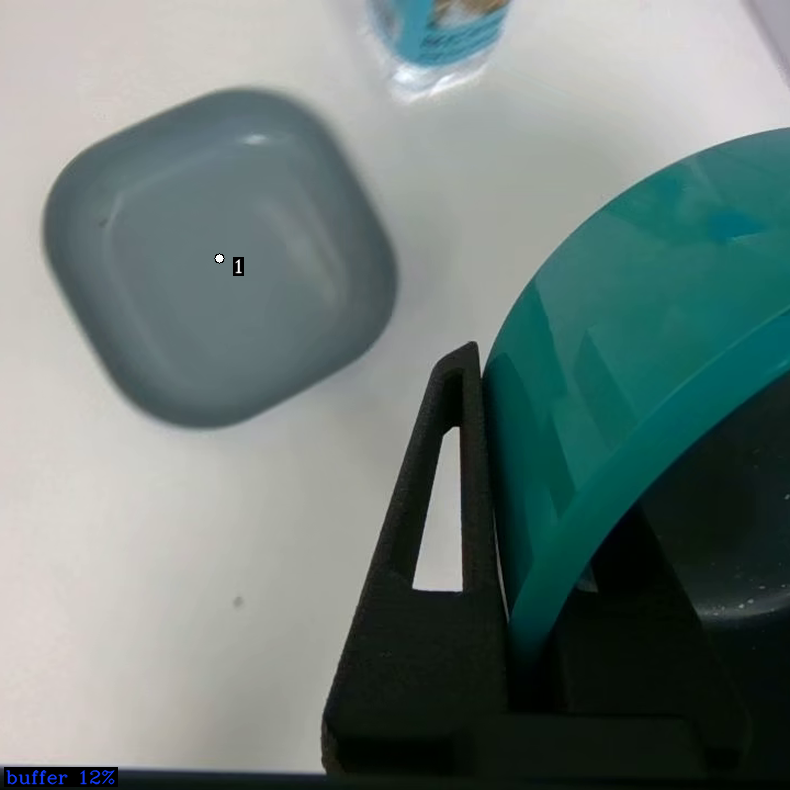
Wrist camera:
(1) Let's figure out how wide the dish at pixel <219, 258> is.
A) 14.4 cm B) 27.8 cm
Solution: A) 14.4 cm
